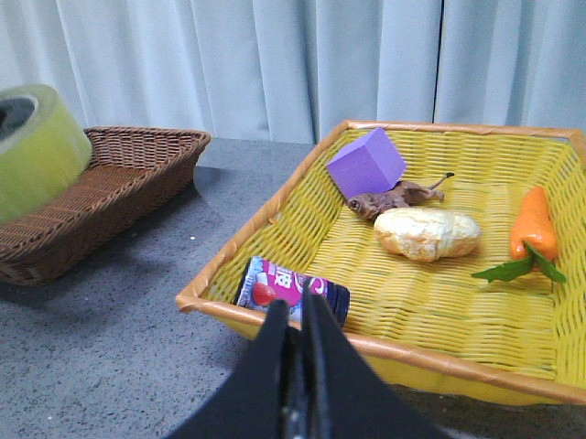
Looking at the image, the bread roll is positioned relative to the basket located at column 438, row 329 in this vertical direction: up.
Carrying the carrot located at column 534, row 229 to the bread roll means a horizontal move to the left in the frame.
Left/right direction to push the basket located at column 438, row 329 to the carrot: right.
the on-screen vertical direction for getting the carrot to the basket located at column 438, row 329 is down
